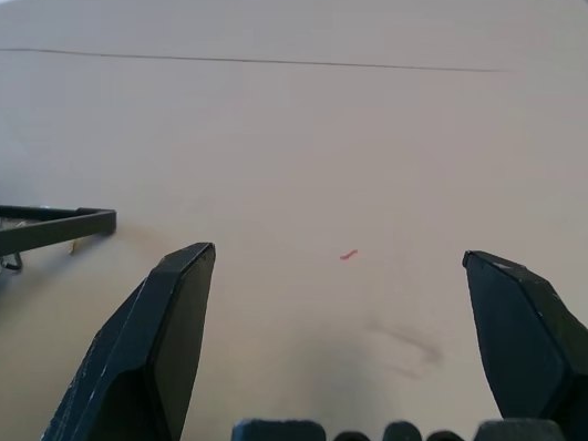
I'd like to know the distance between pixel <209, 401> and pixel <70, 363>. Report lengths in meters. I get 0.061 meters.
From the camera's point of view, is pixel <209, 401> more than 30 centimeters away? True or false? false
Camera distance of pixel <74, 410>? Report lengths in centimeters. Around 7.0 centimeters.
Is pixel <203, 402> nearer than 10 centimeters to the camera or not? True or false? false
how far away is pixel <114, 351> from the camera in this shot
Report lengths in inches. Maybe 3.2 inches.
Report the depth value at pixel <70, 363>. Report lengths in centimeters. It's roughly 17.6 centimeters from the lens.
